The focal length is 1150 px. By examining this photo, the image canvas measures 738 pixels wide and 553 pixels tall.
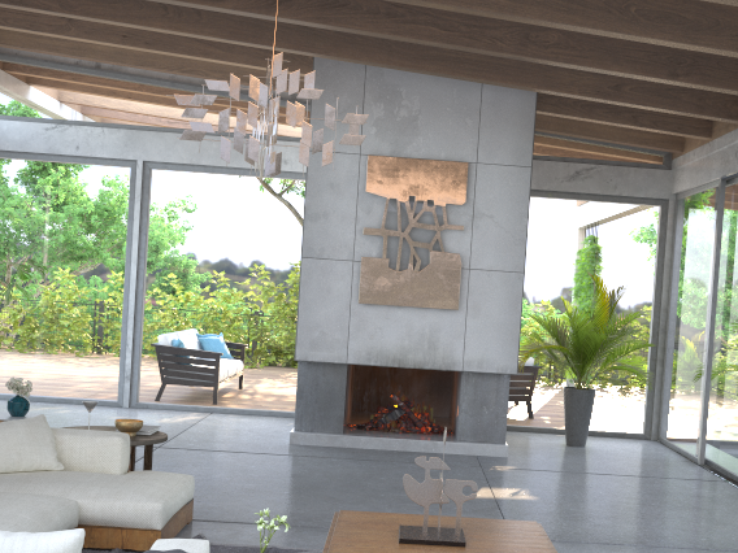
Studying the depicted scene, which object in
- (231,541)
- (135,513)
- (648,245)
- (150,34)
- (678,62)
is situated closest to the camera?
(135,513)

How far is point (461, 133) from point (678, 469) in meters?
3.68

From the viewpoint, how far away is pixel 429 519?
221 inches

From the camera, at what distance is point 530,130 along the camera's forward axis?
10532mm

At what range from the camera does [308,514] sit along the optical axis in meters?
7.35

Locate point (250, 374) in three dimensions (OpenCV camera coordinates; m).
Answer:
(-1.30, 1.08, 12.74)

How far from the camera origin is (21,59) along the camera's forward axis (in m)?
12.8

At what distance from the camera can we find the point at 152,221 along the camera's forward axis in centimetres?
1279

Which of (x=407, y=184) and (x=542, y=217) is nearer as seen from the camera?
(x=407, y=184)

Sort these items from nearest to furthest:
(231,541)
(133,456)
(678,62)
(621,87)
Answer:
(231,541) → (133,456) → (678,62) → (621,87)

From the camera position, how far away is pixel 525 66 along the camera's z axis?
994cm

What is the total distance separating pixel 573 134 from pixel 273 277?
359cm

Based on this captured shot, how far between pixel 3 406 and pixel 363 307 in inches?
163

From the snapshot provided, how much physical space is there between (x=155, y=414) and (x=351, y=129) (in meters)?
7.76

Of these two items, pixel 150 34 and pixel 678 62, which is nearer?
pixel 678 62

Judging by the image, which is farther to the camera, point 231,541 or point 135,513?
point 231,541

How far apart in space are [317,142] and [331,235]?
217 inches

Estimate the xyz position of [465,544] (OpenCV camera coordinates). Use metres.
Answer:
(0.43, 1.19, 5.05)

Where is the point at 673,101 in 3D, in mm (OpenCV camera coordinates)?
(2638, -1514, 9895)

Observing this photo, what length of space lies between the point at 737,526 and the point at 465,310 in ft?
11.7

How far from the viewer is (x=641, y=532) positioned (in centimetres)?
732

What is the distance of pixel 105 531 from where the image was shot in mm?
6066

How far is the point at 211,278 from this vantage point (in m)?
12.8
